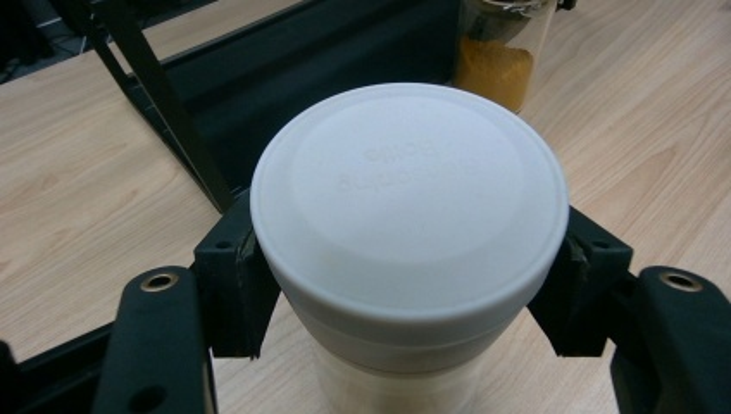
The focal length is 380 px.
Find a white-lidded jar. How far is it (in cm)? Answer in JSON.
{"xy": [409, 197], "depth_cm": 7.0}
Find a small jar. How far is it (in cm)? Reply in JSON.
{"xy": [504, 25], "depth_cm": 22.3}
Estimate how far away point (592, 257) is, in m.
0.070
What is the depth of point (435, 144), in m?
0.079
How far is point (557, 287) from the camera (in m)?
0.079
